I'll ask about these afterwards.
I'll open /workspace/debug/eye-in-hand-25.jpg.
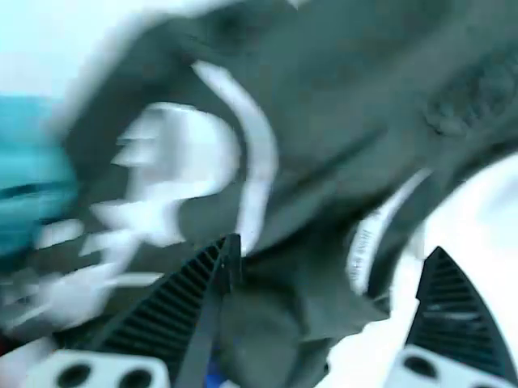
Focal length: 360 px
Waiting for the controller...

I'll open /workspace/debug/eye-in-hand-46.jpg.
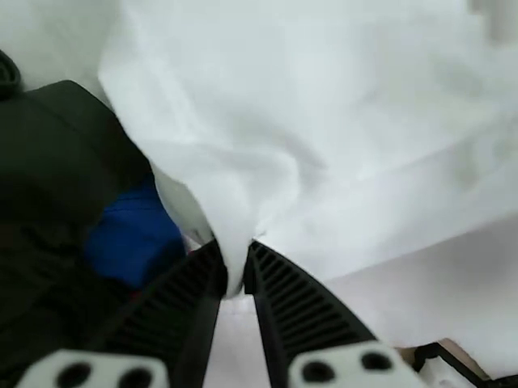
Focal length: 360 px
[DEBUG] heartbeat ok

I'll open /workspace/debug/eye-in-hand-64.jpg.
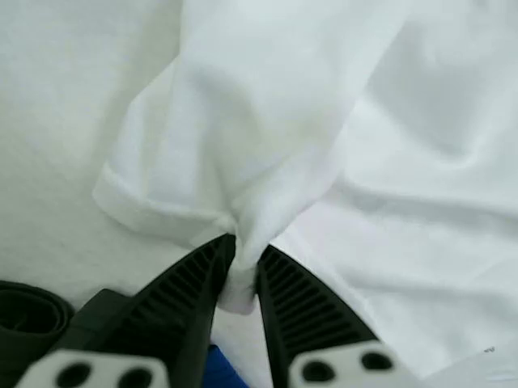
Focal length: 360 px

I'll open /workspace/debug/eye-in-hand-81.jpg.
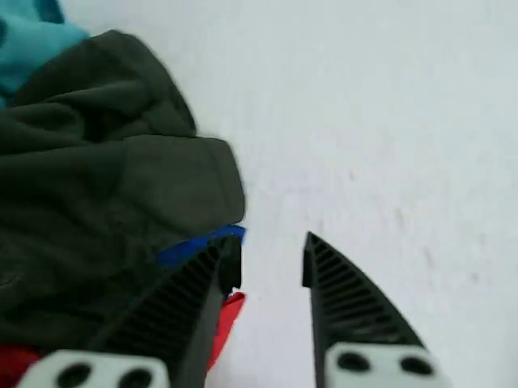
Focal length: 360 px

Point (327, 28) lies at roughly 237 millimetres from the camera.
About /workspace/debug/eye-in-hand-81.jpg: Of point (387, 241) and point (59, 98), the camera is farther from point (387, 241).
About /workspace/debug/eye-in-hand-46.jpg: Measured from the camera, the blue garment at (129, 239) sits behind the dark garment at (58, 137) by 33 millimetres.
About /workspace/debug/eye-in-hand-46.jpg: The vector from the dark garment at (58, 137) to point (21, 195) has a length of 29 millimetres.
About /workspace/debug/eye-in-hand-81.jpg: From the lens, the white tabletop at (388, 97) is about 241 millimetres away.
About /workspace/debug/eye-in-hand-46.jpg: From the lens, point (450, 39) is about 165 millimetres away.
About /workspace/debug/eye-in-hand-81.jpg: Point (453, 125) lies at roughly 241 millimetres from the camera.
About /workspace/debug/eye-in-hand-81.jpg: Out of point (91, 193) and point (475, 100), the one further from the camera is point (475, 100).
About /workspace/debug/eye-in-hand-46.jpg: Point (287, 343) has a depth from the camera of 84 millimetres.
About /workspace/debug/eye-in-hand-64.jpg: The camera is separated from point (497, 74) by 141 millimetres.
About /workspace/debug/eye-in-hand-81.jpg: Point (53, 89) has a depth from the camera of 209 millimetres.
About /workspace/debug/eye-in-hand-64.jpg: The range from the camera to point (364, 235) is 168 millimetres.
